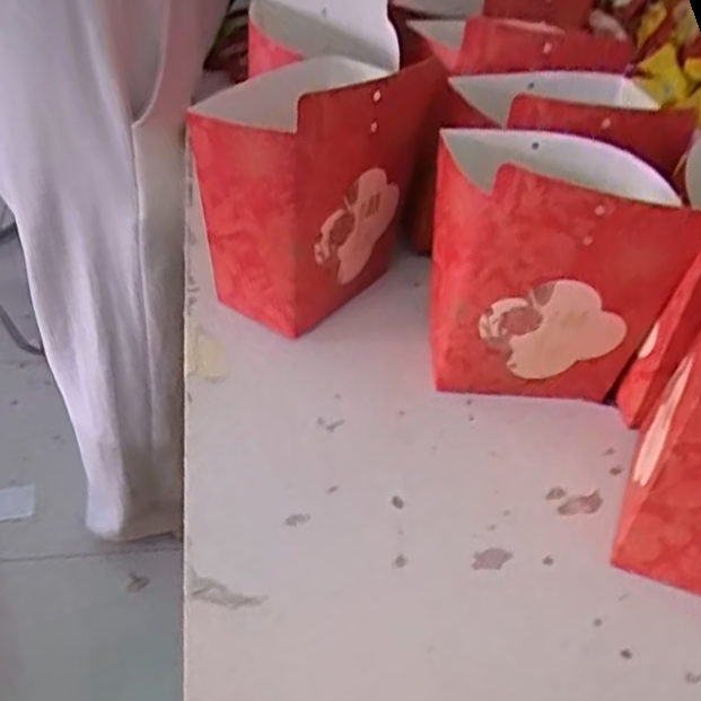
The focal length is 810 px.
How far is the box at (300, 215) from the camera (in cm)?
49.9
